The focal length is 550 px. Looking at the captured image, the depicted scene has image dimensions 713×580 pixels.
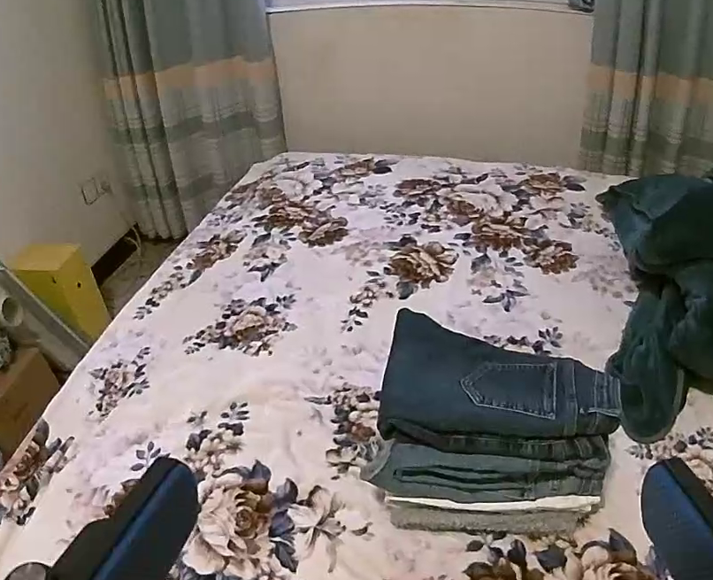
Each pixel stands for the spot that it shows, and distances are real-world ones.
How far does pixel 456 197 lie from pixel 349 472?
0.926 meters

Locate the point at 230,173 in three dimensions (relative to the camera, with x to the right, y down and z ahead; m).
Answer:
(-0.514, -0.469, 2.112)

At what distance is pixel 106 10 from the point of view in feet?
5.952

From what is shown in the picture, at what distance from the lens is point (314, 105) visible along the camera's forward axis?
197.0 cm

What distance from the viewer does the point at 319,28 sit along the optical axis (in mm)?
1792

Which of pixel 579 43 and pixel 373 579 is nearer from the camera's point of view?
pixel 373 579

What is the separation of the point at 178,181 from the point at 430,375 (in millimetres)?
1795

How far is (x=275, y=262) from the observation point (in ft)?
4.288

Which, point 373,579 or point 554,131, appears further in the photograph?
point 554,131

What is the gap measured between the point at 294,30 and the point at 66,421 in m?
1.521

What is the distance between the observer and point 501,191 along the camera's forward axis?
4.937 feet

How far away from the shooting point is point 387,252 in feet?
4.240

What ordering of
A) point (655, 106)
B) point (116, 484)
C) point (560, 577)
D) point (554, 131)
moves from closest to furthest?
1. point (560, 577)
2. point (116, 484)
3. point (655, 106)
4. point (554, 131)

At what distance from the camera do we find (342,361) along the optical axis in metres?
1.009

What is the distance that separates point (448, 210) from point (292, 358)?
25.71 inches

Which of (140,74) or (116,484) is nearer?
(116,484)

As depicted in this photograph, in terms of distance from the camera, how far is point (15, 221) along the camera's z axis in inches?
70.01

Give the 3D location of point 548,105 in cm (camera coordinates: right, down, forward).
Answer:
(65.1, -64.2, 170.6)

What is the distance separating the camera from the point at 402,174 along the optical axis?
5.372 ft

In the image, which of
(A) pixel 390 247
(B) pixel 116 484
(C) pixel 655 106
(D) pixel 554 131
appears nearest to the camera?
(B) pixel 116 484

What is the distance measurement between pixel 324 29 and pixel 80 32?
106.3 centimetres

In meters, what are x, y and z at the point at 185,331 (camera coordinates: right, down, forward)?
(-0.371, 0.088, 1.128)

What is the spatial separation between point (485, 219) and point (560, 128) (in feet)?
2.092
